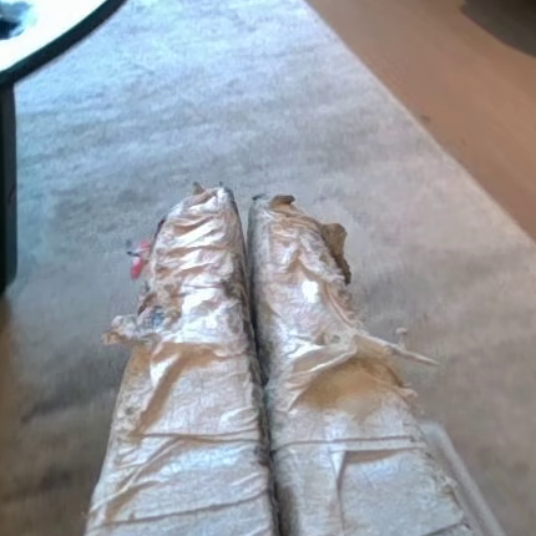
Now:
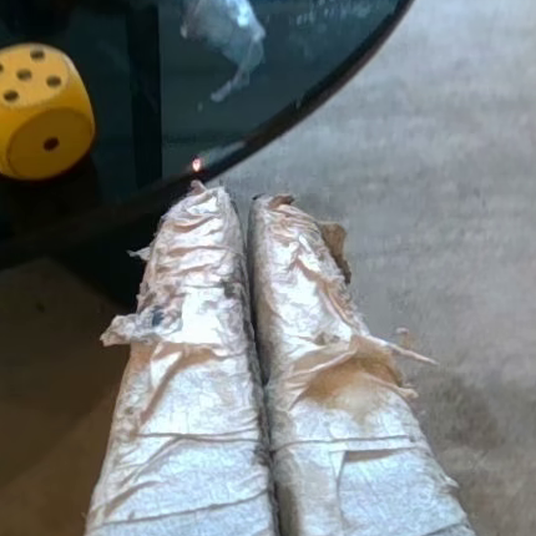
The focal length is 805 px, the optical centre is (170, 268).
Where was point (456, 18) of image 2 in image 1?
[224, 52]
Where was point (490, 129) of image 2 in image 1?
[262, 123]
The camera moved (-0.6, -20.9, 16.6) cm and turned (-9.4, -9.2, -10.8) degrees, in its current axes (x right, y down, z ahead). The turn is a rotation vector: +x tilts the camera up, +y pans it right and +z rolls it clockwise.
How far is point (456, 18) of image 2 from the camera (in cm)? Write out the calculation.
In image 1: (224, 52)
Lens distortion: small
Without the rotation = (224, 52) rotated by (9.4, 9.2, 10.8) degrees = (420, -77)
Disparity in y = -77 - 18 = -95 px
Pixels from centre = -77 - 268 = -345 px
Depth = (focal length * move down - pixels from centre * move ahead) / disparity = (805 * (-20.9) - (-345) * 16.6) / (-95) = (-16824.5 - (-5727)) / (-95) = -11097.5 / (-95) = 116.8 cm
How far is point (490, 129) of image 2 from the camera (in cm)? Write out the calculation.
In image 1: (262, 123)
Lens distortion: small
Without the rotation = (262, 123) rotated by (9.4, 9.2, 10.8) degrees = (444, 8)
Disparity in y = 8 - 129 = -121 px
Pixels from centre = 8 - 268 = -260 px
Depth = (focal length * move down - pixels from centre * move ahead) / disparity = (805 * (-20.9) - (-260) * 16.6) / (-121) = (-16824.5 - (-4316)) / (-121) = -12508.5 / (-121) = 103.4 cm
